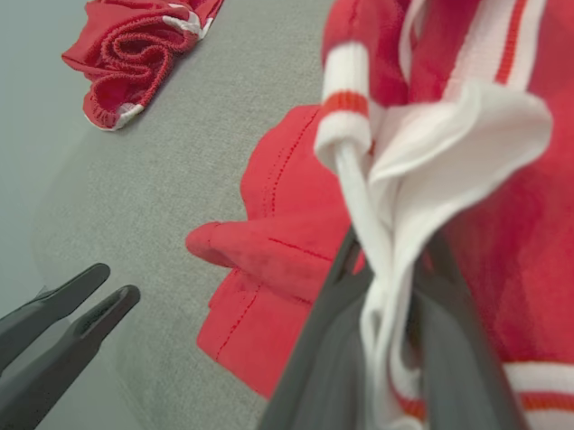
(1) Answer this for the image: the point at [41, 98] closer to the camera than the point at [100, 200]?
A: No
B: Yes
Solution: A: No
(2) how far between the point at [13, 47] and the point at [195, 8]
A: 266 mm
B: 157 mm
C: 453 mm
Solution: C: 453 mm
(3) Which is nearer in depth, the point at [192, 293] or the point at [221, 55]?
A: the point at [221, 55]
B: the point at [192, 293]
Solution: B: the point at [192, 293]
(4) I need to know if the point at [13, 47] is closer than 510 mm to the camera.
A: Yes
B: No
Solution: B: No
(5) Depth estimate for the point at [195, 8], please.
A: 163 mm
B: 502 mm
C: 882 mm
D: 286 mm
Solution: B: 502 mm
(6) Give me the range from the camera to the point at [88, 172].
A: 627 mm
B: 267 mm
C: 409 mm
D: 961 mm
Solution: C: 409 mm
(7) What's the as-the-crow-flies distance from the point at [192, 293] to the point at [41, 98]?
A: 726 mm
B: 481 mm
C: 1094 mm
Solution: A: 726 mm
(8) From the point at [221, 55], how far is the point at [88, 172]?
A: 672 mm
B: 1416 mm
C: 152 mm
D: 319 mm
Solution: C: 152 mm
